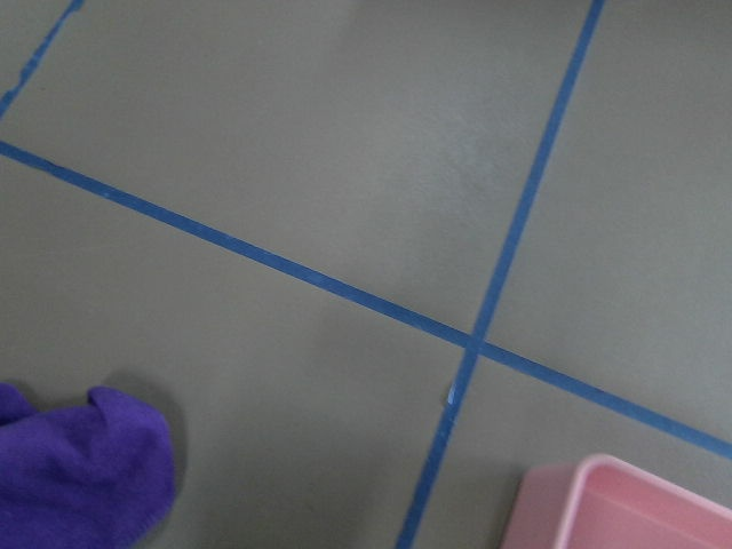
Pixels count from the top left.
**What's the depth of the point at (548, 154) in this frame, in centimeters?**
41.5 centimeters.

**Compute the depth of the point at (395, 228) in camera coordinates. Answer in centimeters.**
39.5 centimeters.

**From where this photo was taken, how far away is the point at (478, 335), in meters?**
0.373 meters.

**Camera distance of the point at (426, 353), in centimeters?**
36.9 centimeters.

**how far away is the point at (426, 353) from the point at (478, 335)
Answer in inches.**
1.6 inches.

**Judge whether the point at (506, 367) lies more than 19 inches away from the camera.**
Nope.

